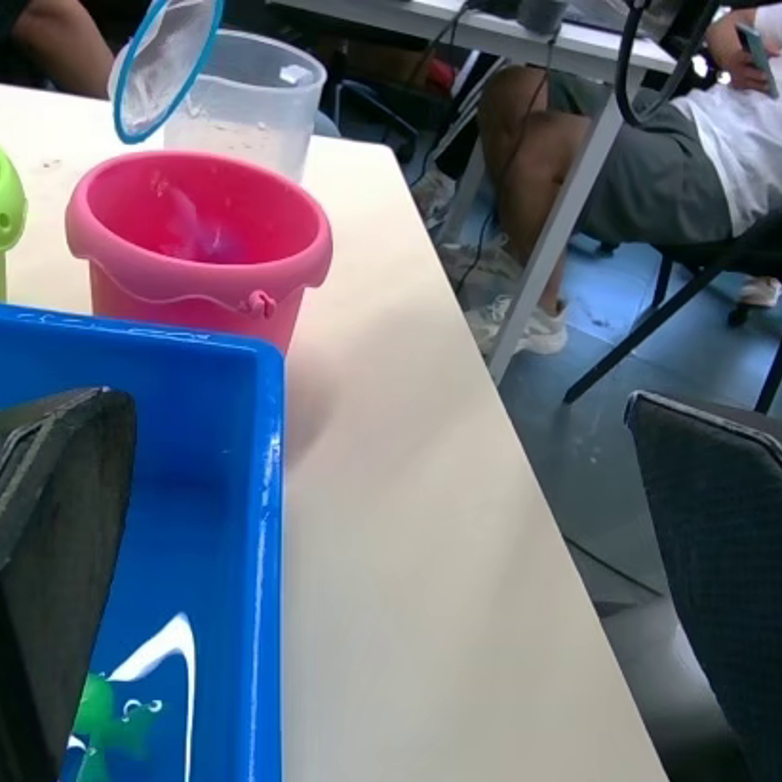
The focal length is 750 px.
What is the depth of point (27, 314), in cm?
25.2
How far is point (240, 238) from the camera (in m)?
0.350
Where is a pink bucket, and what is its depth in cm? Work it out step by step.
Location: (153, 293)
Endpoints: (67, 216), (326, 270)
Apparent size = √((326 - 67)² + (270 - 216)²) = 265 px
True size ≈ 10.3 cm
Depth = focal length × true size / apparent size = 750 × 10.3 / 265 = 29.2 cm
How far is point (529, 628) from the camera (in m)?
0.308
